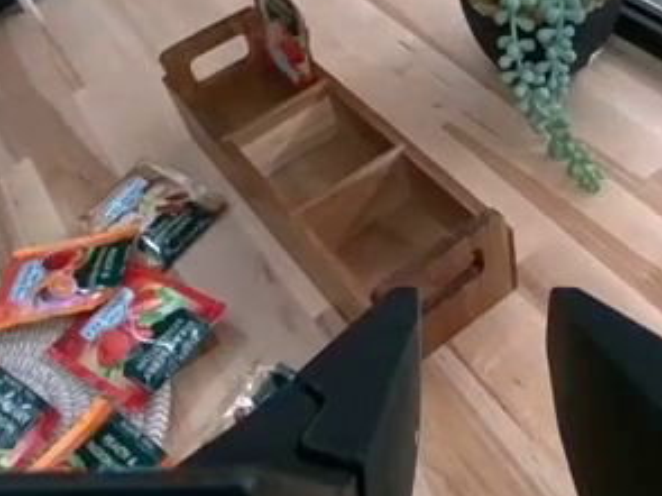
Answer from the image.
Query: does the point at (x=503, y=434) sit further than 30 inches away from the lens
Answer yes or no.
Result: no
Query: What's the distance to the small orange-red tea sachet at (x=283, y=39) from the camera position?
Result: 17.3 inches
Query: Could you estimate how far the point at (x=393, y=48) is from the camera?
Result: 20.0 inches
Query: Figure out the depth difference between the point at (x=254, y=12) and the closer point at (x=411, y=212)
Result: 2.6 inches
